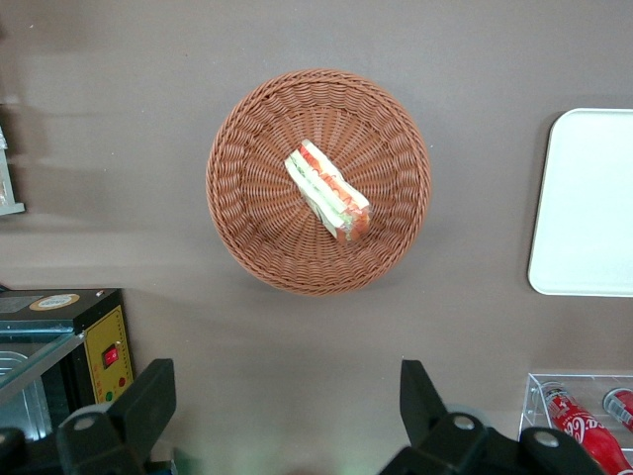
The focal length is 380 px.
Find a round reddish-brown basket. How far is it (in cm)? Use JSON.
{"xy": [248, 208], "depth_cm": 55.2}
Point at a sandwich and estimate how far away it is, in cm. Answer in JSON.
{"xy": [327, 190], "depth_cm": 45.4}
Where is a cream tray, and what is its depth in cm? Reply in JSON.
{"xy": [588, 198], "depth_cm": 54.1}
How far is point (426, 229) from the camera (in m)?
0.563
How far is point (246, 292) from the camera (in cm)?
59.5
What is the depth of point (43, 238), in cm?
58.5
